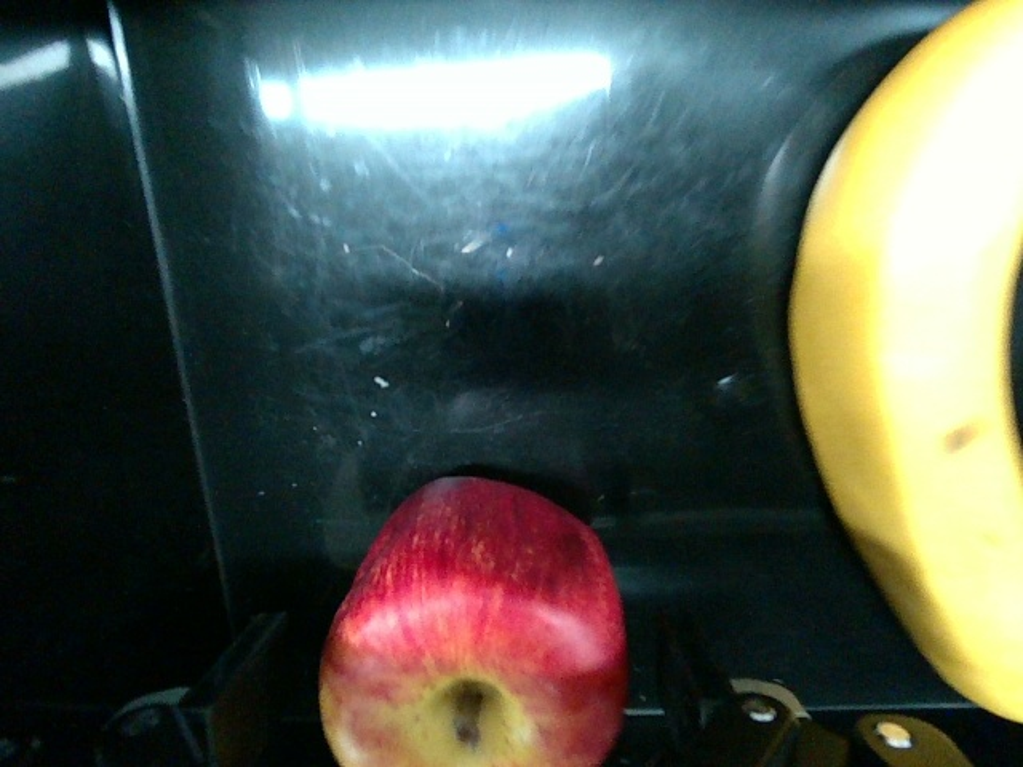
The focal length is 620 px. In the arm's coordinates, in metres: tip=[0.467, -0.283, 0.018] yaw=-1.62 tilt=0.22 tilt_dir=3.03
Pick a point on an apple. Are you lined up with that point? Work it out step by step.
Apple: pixel (473, 631)
Going straight down, the gripper lands at: (477, 624)
Error right in the picture ≈ 0.004 m
Error up in the picture ≈ 0.028 m
Picture right, in the arm's axes = (cos(yaw), sin(yaw)) = (cos(-1.62), sin(-1.62)) = (-0.049, -0.999)
Picture up, in the arm's axes = (-sin(yaw), cos(yaw)) = (0.999, -0.049)
Move = error right × picture right + error up × picture up = 0.004 × (-0.049, -0.999) + 0.028 × (0.999, -0.049) = (0.028, -0.005) m
New position = tip + move = (0.467, -0.283) + (0.028, -0.005) = (0.495, -0.288) m
Distance to move = √(0.028² + (-0.005)²) = 0.028 m
Lined up (within 0.02 m)? 0.028 ≥ 0.02, so no
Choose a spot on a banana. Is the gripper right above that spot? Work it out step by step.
Banana: pixel (910, 401)
Going straight down, the gripper lands at: (477, 624)
Error right in the picture ≈ 0.097 m
Error up in the picture ≈ 0.064 m
Picture right, in the arm's axes = (cos(yaw), sin(yaw)) = (cos(-1.62), sin(-1.62)) = (-0.049, -0.999)
Picture up, in the arm's axes = (-sin(yaw), cos(yaw)) = (0.999, -0.049)
Move = error right × picture right + error up × picture up = 0.097 × (-0.049, -0.999) + 0.064 × (0.999, -0.049) = (0.059, -0.100) m
New position = tip + move = (0.467, -0.283) + (0.059, -0.100) = (0.526, -0.383) m
Distance to move = √(0.059² + (-0.100)²) = 0.116 m
Lined up (within 0.02 m)? 0.116 ≥ 0.02, so no
